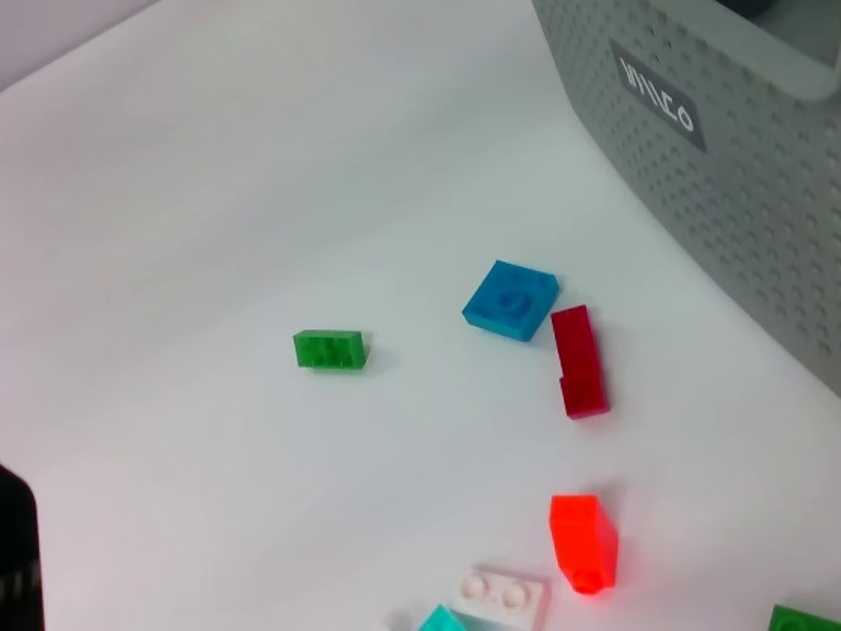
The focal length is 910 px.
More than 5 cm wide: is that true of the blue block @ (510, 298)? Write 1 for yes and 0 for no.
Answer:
0
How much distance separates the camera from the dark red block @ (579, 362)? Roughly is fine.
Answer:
37 cm
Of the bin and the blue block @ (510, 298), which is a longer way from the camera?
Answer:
the blue block
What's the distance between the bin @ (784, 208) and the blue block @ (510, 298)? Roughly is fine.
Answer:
16 cm
